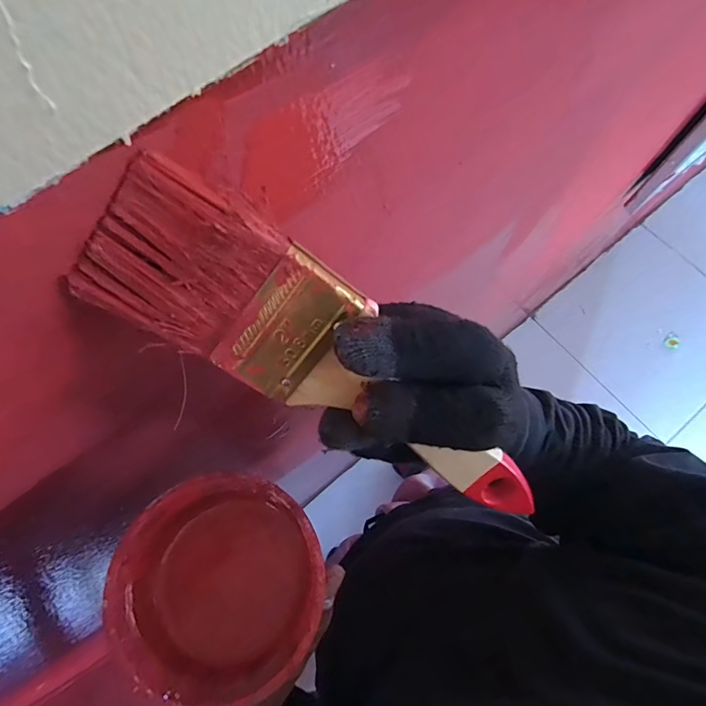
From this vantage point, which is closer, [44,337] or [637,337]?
[44,337]

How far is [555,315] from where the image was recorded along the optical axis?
146.0 cm

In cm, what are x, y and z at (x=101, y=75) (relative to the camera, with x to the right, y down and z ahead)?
(-5.3, -5.9, 8.9)

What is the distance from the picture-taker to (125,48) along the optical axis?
0.288ft

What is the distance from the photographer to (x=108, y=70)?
89 mm

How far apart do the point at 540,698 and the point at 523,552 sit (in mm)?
131

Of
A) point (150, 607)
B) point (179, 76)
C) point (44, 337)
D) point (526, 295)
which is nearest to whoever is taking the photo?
point (179, 76)

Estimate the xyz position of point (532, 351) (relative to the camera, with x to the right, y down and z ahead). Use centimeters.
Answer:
(63.1, -0.7, 147.8)

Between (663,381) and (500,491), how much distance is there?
1611mm

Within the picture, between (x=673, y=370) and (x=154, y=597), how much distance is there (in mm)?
1727

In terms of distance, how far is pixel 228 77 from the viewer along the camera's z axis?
0.11 metres

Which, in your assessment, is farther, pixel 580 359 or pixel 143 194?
pixel 580 359

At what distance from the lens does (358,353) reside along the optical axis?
0.13 meters

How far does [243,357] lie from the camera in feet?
0.45

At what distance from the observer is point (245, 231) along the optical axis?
0.393 ft

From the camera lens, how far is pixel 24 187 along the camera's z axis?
0.313 feet

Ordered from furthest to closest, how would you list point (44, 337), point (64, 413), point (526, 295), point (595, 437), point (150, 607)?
point (526, 295) → point (595, 437) → point (150, 607) → point (64, 413) → point (44, 337)

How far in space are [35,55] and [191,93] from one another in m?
0.03

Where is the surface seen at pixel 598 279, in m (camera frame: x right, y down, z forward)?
(0.858, -0.256, 1.465)

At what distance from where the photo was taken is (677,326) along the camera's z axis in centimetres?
143.3

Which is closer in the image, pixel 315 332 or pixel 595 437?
pixel 315 332

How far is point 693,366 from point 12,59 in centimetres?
182.1

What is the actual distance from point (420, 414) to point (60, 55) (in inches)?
4.92
